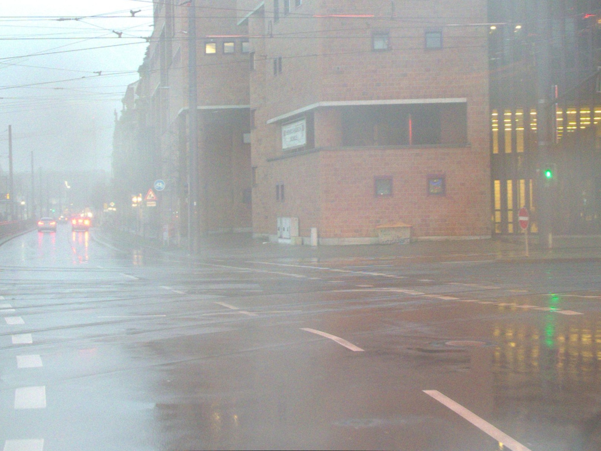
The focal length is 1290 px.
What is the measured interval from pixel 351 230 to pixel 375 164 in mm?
3171

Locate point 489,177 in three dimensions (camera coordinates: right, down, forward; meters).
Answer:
(8.56, -2.16, 58.56)

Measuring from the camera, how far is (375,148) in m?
59.0

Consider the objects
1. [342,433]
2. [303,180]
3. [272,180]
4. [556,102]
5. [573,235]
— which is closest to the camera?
[342,433]

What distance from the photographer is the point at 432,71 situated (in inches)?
2310

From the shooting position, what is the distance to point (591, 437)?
8.80m

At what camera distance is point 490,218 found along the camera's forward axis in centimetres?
5856

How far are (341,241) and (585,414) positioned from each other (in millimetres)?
49372

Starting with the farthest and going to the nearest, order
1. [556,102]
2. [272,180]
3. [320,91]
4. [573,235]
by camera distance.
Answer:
[272,180]
[320,91]
[573,235]
[556,102]

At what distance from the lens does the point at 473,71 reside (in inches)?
2303

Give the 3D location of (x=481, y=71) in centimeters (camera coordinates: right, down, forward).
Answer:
(821, -694, 5848)

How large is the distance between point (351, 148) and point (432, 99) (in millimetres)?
4301

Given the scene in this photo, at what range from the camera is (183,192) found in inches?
2821

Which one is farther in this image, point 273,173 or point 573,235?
point 273,173

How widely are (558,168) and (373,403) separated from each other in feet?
49.8

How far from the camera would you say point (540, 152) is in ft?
190

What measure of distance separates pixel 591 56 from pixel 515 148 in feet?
17.4

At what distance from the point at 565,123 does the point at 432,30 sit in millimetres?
10524

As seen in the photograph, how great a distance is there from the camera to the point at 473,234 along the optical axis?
58.6 m

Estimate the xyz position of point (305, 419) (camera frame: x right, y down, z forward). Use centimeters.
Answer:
(3, 143, 956)

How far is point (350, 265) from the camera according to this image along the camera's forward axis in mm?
59120

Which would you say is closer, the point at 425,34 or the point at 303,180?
the point at 425,34
